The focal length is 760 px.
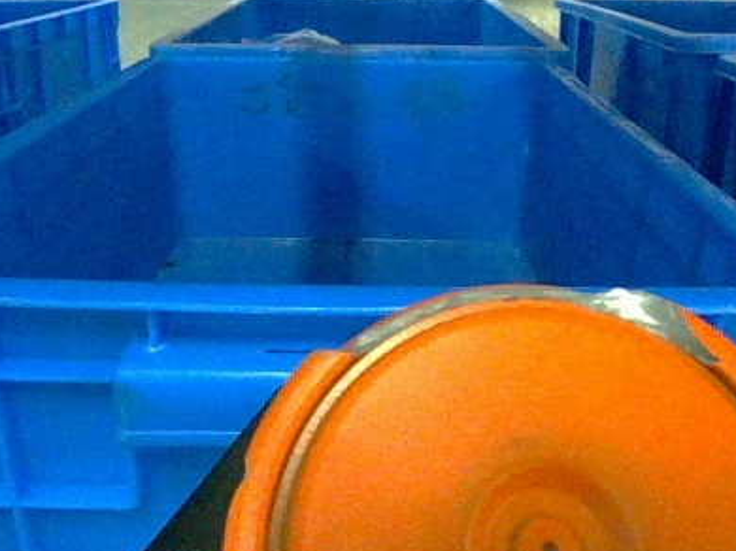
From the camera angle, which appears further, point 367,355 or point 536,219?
point 536,219

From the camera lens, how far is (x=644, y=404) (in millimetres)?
66

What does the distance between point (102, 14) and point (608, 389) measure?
40.32 inches

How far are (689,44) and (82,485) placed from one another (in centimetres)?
58.8

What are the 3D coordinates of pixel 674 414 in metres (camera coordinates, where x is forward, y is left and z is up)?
(0.066, -0.027, -0.012)

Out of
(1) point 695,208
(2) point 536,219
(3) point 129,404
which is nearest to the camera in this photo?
(3) point 129,404

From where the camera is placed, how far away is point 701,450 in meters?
0.065

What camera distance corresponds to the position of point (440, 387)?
66 mm

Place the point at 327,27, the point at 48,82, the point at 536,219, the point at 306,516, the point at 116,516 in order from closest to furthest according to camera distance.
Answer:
the point at 306,516, the point at 116,516, the point at 536,219, the point at 48,82, the point at 327,27

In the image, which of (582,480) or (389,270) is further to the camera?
(389,270)

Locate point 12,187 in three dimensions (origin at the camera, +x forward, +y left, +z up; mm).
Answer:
(348, 164, 41)

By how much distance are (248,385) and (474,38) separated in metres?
0.888

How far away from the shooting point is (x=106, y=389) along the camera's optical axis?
23.0 cm

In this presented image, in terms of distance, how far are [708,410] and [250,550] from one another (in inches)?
1.60

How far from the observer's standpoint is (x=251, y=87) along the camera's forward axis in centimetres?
59.4

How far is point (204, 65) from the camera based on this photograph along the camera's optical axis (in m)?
0.587

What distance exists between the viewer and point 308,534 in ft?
0.212

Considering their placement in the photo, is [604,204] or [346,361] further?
[604,204]

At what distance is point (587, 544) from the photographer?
6.5 centimetres

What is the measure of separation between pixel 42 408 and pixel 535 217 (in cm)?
42.5

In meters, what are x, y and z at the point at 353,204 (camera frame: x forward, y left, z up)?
(0.632, 0.012, 0.059)

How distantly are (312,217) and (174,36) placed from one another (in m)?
0.204

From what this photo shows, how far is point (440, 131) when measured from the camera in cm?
60.5
